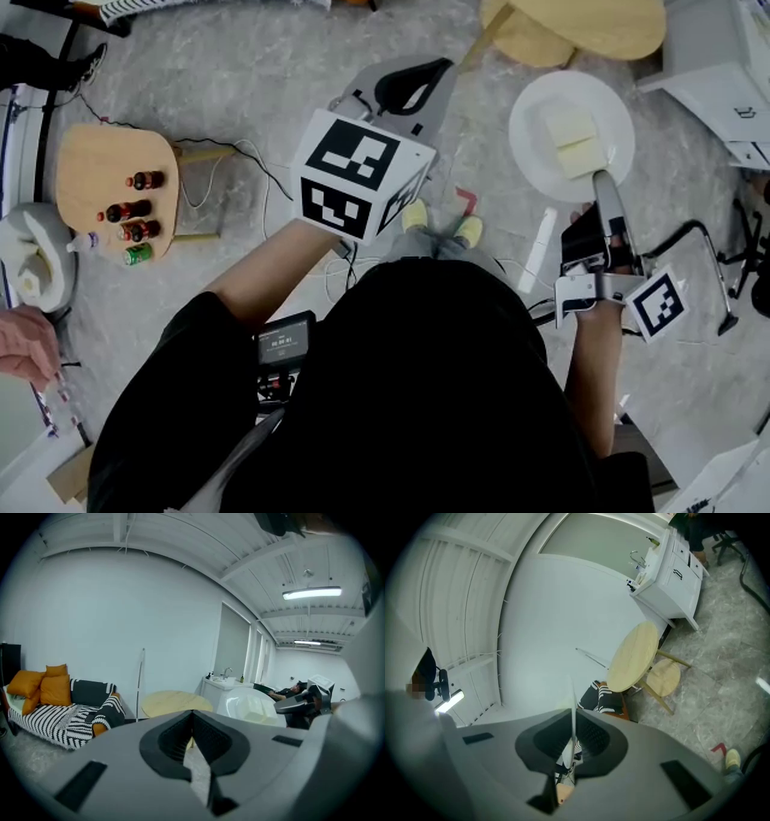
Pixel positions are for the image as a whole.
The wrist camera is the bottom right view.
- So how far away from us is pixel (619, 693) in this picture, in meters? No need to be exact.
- Approximately 1.15 m
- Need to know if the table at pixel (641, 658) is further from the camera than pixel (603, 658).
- No
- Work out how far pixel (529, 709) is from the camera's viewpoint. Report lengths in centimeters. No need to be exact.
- Approximately 220 cm
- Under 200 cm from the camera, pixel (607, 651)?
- Yes
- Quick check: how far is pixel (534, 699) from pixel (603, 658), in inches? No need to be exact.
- Approximately 71 in
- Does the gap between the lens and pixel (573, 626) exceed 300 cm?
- No
